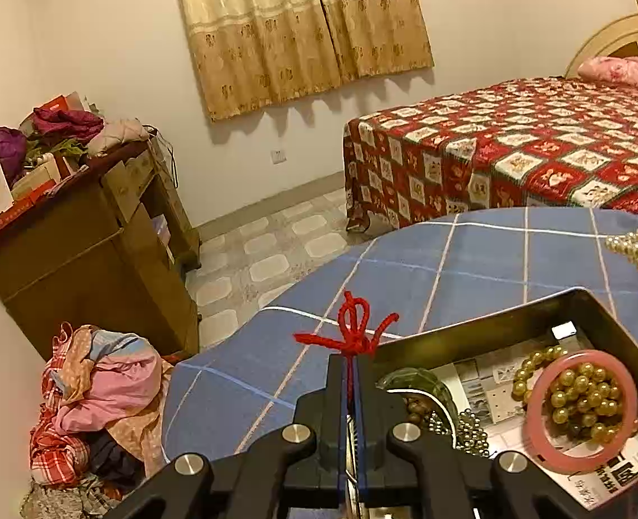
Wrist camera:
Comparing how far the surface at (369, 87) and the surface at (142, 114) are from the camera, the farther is the surface at (369, 87).
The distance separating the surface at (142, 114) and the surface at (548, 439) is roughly 2.195 m.
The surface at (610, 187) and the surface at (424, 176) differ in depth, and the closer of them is the surface at (610, 187).
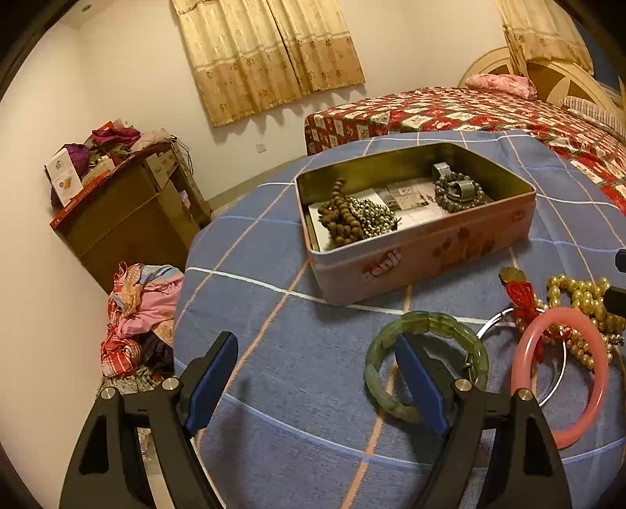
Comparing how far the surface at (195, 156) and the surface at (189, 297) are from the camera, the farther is the surface at (195, 156).
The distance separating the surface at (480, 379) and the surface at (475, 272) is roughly 0.090 m.
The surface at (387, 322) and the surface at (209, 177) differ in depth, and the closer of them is the surface at (387, 322).
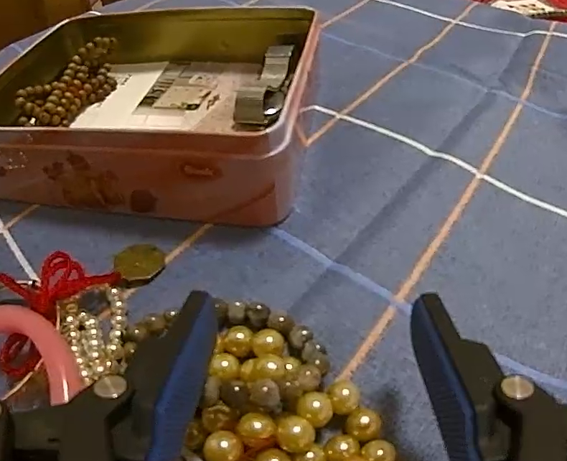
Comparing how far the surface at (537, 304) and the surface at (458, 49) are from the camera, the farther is the surface at (458, 49).
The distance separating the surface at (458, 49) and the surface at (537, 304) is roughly 0.231 m.
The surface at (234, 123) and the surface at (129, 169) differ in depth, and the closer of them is the surface at (129, 169).
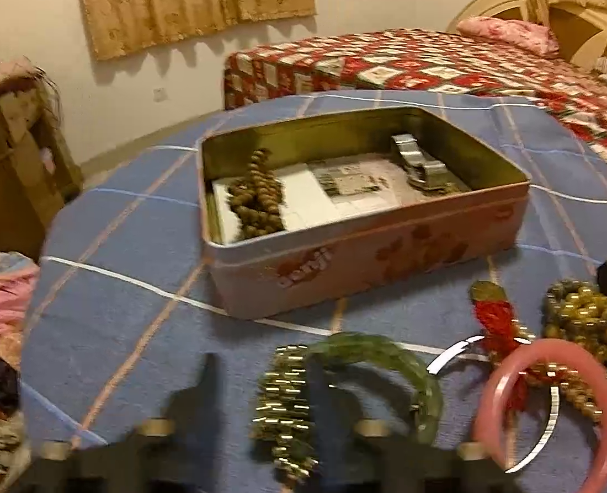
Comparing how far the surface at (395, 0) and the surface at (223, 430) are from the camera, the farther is the surface at (395, 0).
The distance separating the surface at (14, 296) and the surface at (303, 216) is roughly 0.965 m.
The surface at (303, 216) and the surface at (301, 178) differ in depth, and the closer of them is the surface at (303, 216).
